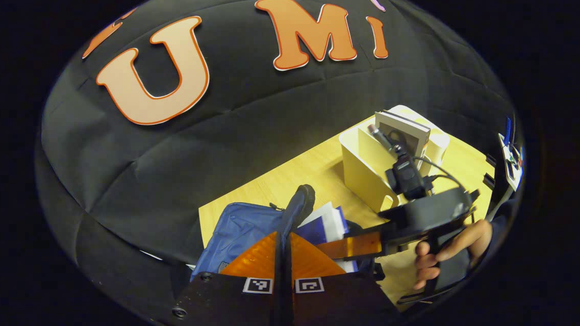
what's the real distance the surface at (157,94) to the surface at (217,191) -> 0.452 meters or so.
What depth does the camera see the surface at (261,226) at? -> 0.356 meters from the camera.
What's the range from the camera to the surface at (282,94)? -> Depth: 0.452 meters.
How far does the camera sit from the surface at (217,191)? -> It's roughly 0.580 meters from the lens.
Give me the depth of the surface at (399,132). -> Roughly 0.335 meters from the viewpoint.
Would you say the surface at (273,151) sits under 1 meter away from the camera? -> yes
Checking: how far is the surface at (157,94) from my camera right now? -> Roughly 0.271 meters.
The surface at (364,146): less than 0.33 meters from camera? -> no
